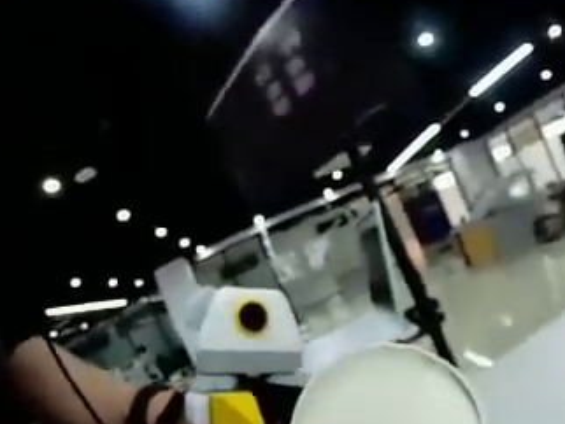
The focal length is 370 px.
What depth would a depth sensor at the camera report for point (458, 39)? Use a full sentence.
The estimated depth of point (458, 39) from the camera is 3.68 meters.

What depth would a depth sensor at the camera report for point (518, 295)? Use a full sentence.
The estimated depth of point (518, 295) from the camera is 3.32 meters.

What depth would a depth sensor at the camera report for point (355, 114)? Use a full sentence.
The estimated depth of point (355, 114) from the camera is 0.64 meters.

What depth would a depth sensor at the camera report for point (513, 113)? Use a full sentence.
The estimated depth of point (513, 113) from the camera is 5.26 meters.

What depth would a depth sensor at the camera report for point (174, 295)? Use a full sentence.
The estimated depth of point (174, 295) from the camera is 7.38 meters.

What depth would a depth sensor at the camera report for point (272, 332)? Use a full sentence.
The estimated depth of point (272, 332) from the camera is 0.26 meters.

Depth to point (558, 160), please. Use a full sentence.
From the viewpoint of this photo, point (558, 160) is 4.77 meters away.

